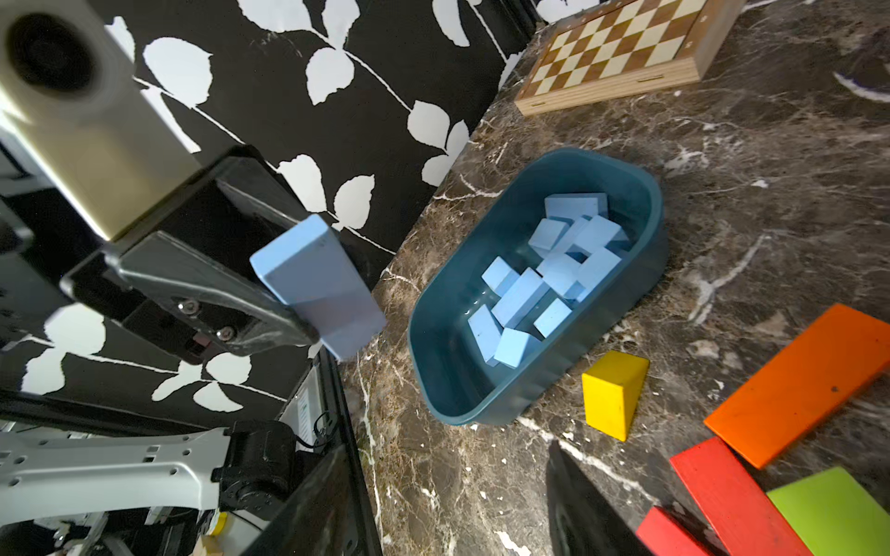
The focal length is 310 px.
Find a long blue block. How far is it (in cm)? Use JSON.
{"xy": [304, 267], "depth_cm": 11.2}
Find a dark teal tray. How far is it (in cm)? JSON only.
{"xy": [471, 390], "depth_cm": 32.6}
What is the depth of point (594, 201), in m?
0.286
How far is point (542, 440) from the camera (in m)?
0.259
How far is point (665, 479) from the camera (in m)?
0.194
